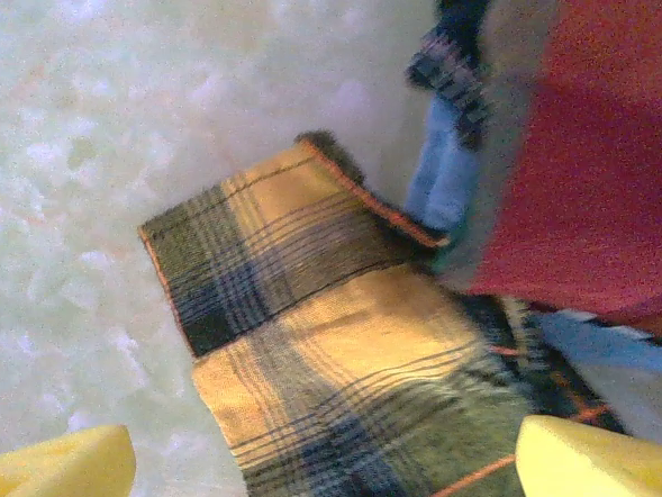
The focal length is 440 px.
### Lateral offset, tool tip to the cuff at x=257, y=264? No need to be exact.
Left 1 inch

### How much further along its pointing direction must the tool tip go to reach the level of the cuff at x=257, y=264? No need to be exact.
3 inches

